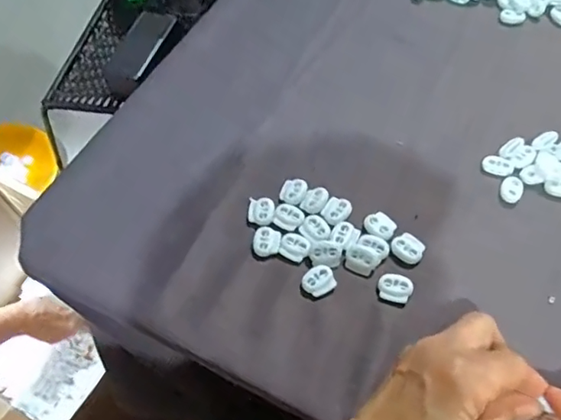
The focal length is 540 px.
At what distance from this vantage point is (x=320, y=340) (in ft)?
1.123

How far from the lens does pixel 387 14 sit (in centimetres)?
52.0

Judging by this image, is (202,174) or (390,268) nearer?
(390,268)

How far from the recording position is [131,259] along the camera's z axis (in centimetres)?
38.0

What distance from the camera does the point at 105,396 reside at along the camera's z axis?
56.5 cm

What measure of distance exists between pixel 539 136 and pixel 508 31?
5.27 inches

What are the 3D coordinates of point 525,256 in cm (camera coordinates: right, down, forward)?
(16.7, 3.2, 36.7)

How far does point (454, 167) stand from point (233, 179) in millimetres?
169

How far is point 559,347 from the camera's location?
0.330 meters

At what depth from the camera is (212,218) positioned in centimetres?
39.7

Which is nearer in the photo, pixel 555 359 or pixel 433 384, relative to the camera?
pixel 433 384

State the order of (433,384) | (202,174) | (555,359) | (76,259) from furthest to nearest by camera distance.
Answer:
1. (202,174)
2. (76,259)
3. (555,359)
4. (433,384)

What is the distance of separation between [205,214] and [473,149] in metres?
0.213

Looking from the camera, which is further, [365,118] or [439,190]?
[365,118]

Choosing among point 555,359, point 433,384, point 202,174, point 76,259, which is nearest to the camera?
point 433,384

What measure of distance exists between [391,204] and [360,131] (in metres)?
0.076

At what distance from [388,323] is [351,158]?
0.138m

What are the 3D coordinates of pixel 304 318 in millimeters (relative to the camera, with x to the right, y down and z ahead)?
(16, 71, 350)

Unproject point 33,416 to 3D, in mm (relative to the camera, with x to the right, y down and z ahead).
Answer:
(-384, 321, 834)

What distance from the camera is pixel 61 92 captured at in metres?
0.734

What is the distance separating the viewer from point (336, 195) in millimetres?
395

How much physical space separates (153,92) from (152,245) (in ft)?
0.471

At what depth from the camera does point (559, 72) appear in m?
0.457
